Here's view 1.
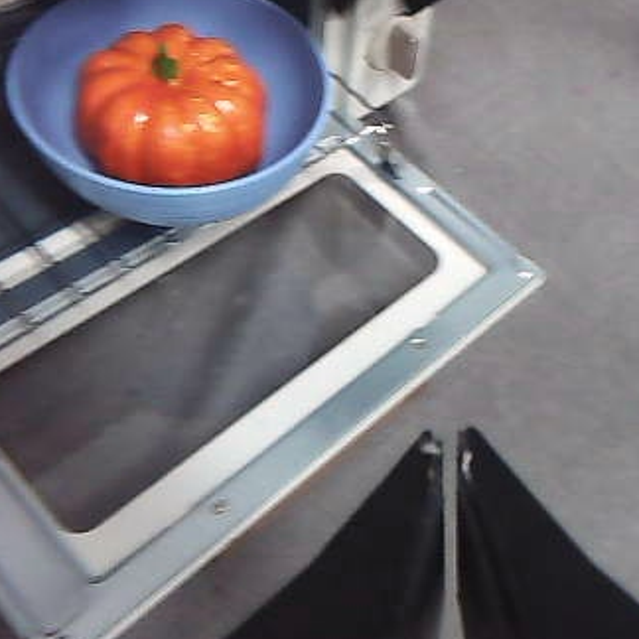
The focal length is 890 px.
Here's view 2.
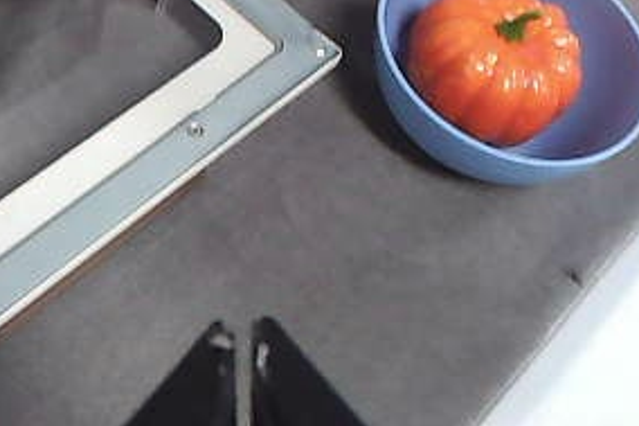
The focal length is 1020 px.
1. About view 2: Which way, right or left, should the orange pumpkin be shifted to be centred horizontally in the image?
Left
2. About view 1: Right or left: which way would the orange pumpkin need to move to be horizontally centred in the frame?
Right
